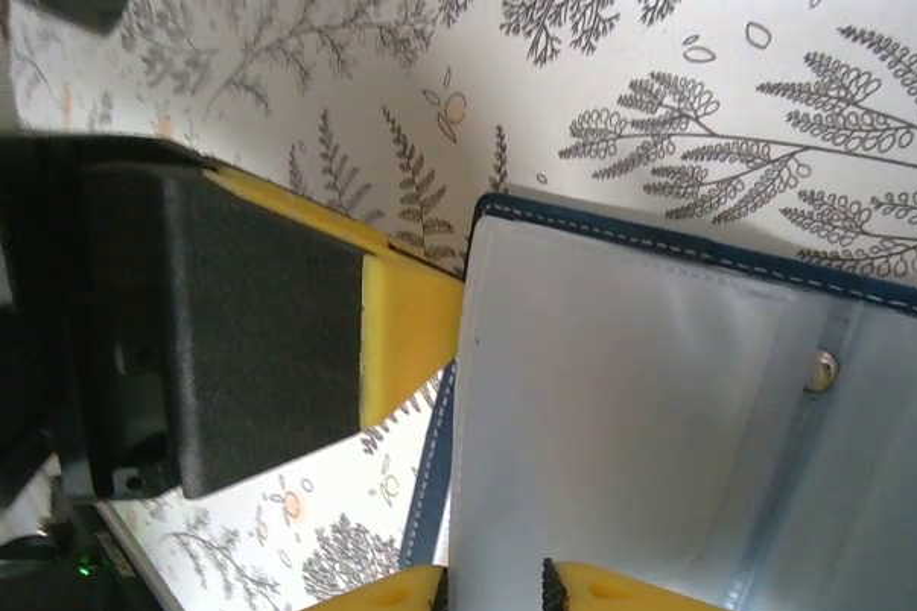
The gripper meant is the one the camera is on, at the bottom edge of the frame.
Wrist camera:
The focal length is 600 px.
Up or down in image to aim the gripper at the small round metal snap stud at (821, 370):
Up.
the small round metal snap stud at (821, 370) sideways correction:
0.055 metres to the right.
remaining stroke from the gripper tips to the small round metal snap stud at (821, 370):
0.020 metres.
